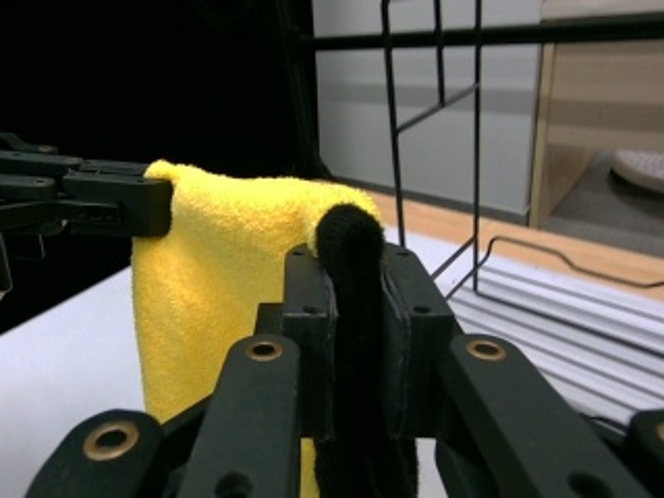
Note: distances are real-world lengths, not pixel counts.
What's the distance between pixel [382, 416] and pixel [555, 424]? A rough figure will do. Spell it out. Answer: Four centimetres
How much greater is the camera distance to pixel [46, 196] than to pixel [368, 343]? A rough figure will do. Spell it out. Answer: Seven centimetres
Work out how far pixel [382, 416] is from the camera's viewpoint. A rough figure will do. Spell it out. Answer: Nine centimetres
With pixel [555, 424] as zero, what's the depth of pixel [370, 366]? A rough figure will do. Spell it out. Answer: Three centimetres
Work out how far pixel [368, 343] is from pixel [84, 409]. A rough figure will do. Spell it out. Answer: Thirty-seven centimetres
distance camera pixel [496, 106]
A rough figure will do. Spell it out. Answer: One hundred forty-two centimetres
